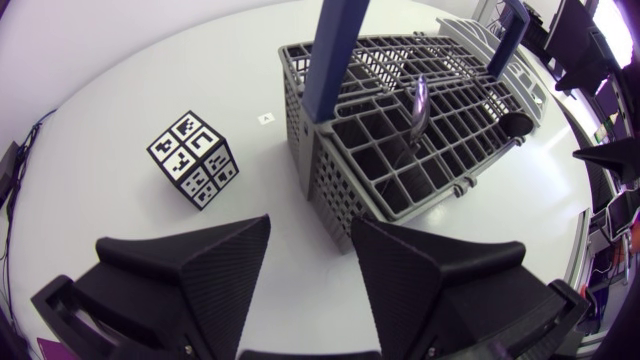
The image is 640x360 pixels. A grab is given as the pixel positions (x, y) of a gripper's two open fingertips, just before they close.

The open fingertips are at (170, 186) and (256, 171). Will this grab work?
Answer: No

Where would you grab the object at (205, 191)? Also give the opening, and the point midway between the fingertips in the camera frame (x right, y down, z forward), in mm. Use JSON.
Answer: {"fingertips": [[162, 190], [229, 136]], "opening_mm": 88, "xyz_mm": [-113, -1, 203]}

